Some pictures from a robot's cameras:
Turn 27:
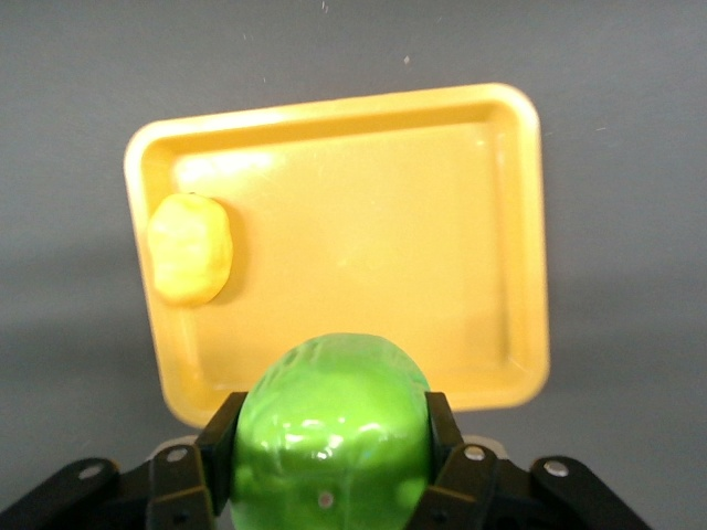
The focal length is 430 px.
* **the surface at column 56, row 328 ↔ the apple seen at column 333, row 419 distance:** 385 millimetres
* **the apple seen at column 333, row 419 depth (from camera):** 119 millimetres
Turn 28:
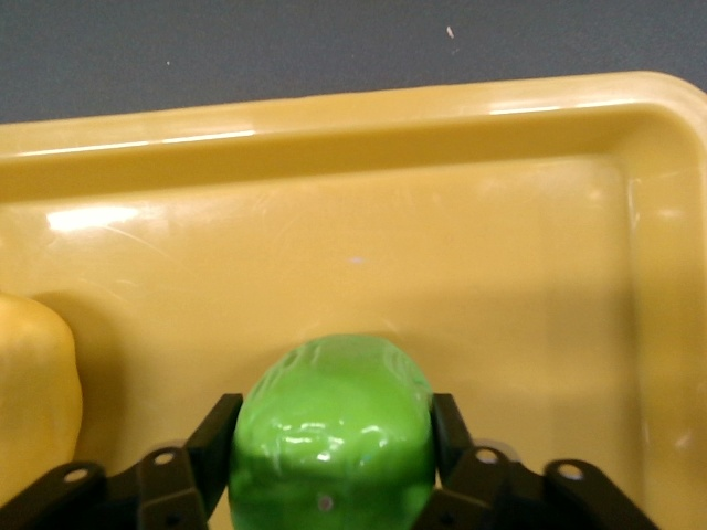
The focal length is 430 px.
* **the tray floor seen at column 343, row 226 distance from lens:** 179 millimetres
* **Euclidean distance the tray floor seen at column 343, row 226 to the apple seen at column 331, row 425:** 87 millimetres
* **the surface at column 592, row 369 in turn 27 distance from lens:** 387 millimetres
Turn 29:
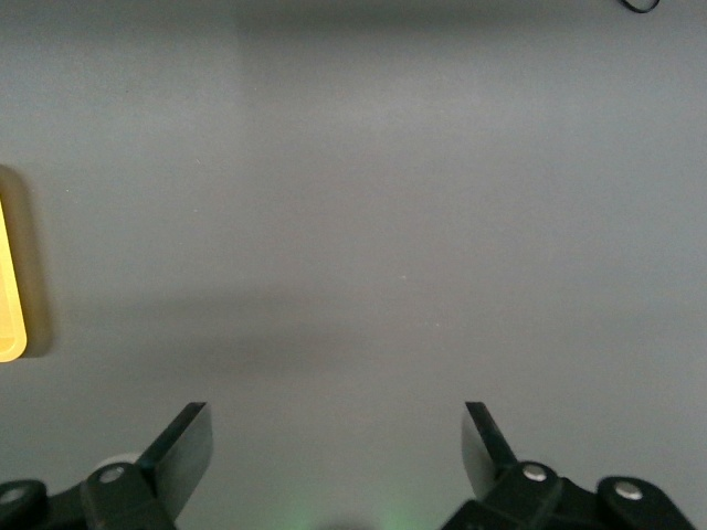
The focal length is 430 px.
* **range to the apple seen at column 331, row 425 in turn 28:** 116 millimetres
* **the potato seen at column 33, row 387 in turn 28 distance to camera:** 143 millimetres
